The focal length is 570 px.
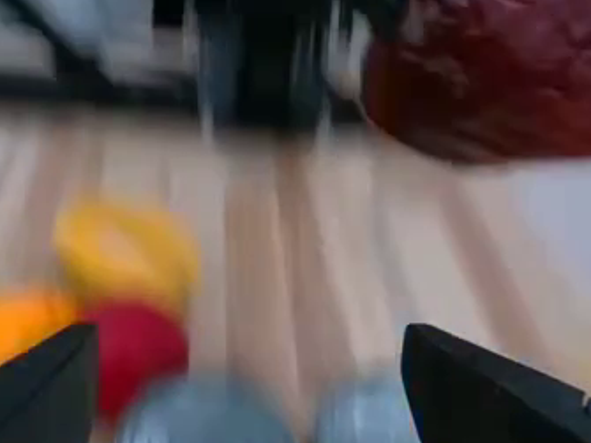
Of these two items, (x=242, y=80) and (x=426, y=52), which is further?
(x=242, y=80)

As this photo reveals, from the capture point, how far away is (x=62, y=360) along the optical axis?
0.266 feet

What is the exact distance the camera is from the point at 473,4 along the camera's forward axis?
0.168 metres

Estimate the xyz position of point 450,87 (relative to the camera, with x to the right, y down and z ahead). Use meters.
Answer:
(0.043, -0.038, 0.175)

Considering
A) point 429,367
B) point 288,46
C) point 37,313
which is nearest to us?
point 429,367

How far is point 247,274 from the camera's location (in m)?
0.401

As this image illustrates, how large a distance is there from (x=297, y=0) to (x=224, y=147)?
13.5 centimetres

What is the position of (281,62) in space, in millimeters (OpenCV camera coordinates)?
(-15, -139, 516)

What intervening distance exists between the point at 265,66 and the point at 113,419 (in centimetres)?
34.2

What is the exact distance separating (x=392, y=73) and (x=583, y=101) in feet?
0.170

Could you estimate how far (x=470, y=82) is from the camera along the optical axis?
0.174 m

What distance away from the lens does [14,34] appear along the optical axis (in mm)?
590

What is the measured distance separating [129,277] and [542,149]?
21.8 cm

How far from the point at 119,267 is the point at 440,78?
0.212 metres

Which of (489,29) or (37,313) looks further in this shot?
(37,313)

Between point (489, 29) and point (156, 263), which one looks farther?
point (156, 263)

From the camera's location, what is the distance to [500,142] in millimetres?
180

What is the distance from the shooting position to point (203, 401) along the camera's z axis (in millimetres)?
283

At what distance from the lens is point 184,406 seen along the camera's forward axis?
0.278 m

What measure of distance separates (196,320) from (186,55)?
0.373 m

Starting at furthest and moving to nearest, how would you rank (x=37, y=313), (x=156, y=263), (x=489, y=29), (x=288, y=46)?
(x=288, y=46) > (x=156, y=263) > (x=37, y=313) > (x=489, y=29)

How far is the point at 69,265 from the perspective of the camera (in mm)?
327

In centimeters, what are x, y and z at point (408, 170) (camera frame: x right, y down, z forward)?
(9.7, -4.5, 54.0)
